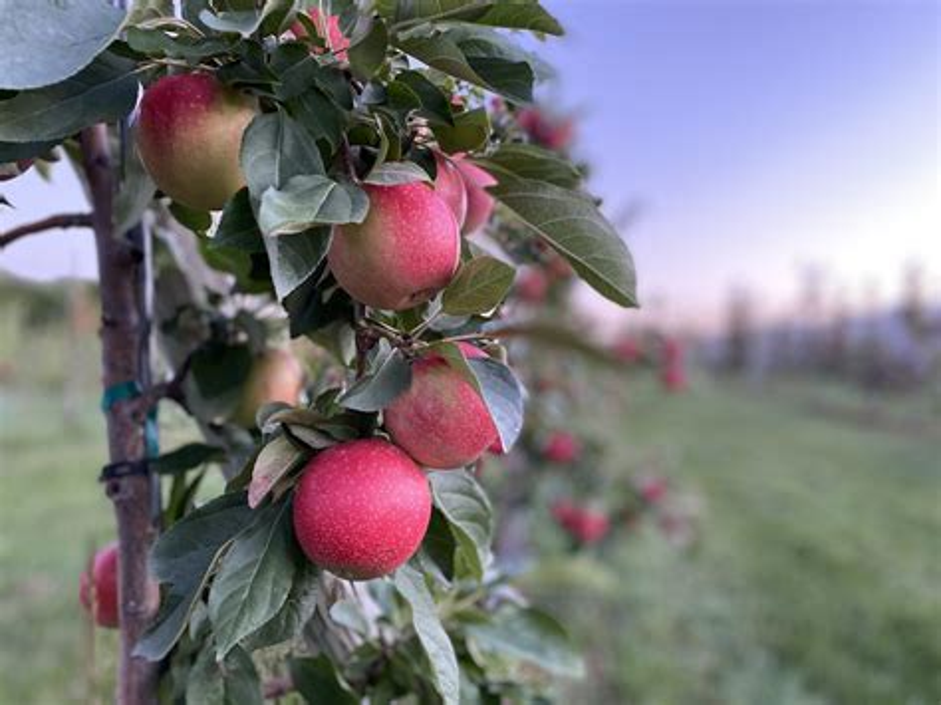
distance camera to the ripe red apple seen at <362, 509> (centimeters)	65.4
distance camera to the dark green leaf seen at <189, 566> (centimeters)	71.2
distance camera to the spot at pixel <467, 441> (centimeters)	68.6
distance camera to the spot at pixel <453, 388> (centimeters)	68.0
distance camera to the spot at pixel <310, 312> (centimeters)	72.2
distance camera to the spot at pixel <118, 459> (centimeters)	87.3
